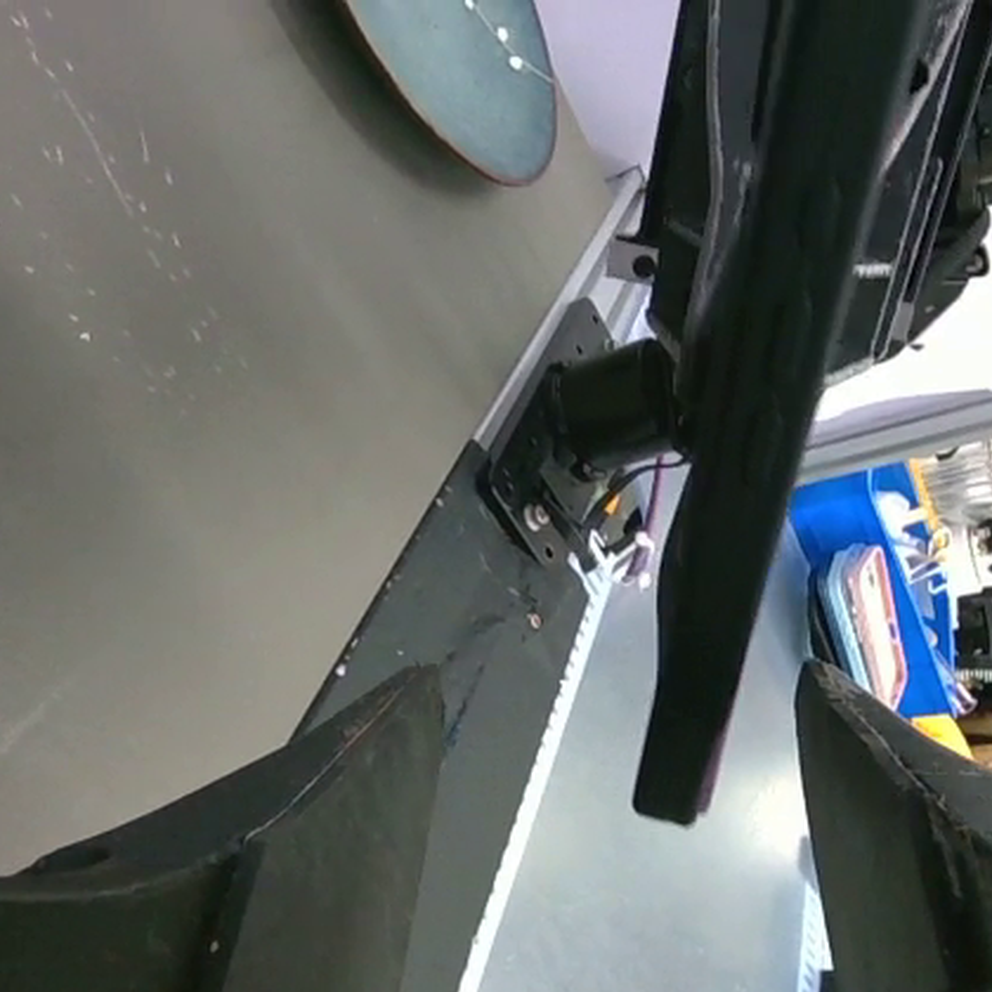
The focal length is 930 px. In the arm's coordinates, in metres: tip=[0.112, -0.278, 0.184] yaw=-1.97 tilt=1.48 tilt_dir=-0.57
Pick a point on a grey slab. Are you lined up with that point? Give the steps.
Grey slab: at (185, 320)
Spot straight below the gripper: (16, 817)
Error right in the picture ~ 0.001 m
Error up in the picture ~ 0.164 m
Picture right, in the arm's axes = (cos(yaw), sin(yaw)) = (cos(-1.97), sin(-1.97)) = (-0.389, -0.921)
Picture up, in the arm's axes = (-sin(yaw), cos(yaw)) = (0.921, -0.389)
Move = error right * picture right + error up * picture up = 0.001 * (-0.389, -0.921) + 0.164 * (0.921, -0.389) = (0.151, -0.065) m
New position = tip + move = (0.112, -0.278) + (0.151, -0.065) = (0.263, -0.343) m
Distance to move = sqrt(0.151**2 + (-0.065)**2) = 0.164 m
Lined up (within 0.02 m)? 0.164 >= 0.02, so no
